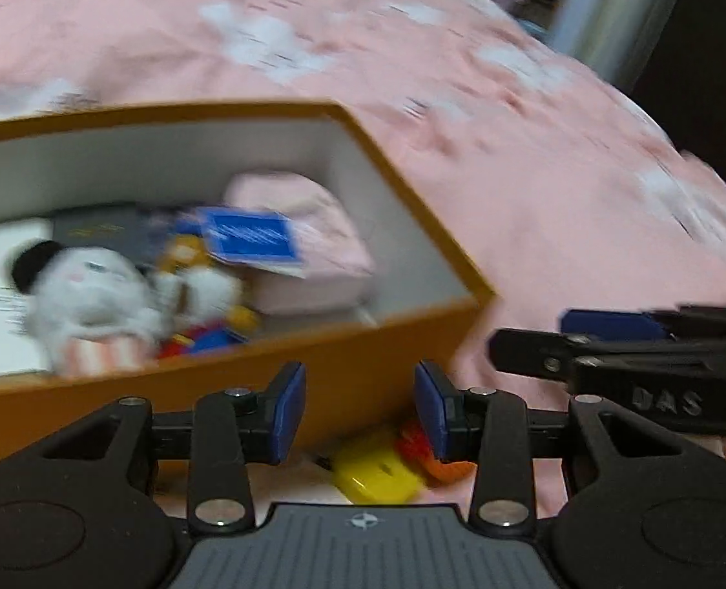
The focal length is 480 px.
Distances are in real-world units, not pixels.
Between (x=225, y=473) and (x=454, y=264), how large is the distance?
216 millimetres

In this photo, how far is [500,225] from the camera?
32.8 centimetres

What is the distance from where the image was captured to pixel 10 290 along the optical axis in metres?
0.251

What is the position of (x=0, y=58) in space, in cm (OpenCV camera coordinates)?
(-39.0, -24.2, 35.8)

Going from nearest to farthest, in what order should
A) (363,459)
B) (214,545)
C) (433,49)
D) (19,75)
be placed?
(214,545), (363,459), (19,75), (433,49)

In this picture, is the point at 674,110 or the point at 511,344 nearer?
the point at 511,344

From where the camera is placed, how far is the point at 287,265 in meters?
0.282

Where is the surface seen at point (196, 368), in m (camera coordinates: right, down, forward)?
(-0.062, 0.028, 0.172)

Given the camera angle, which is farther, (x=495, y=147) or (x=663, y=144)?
(x=663, y=144)

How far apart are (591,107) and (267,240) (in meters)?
0.690

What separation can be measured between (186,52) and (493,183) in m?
0.342

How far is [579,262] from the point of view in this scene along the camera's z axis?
0.963ft

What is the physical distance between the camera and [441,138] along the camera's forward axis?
0.479m

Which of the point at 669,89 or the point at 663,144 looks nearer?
the point at 663,144

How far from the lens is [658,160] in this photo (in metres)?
0.593

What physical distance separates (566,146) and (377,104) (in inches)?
9.07

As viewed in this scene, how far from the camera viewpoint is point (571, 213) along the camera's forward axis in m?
0.321

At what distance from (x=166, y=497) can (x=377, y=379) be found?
0.131 m

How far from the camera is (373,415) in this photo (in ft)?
0.929

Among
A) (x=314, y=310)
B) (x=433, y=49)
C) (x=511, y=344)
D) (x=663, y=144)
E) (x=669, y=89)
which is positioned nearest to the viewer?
(x=511, y=344)

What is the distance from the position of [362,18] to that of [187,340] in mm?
744

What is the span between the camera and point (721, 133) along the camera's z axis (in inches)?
54.77

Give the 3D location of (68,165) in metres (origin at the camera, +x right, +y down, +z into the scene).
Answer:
(-0.211, -0.088, 0.289)
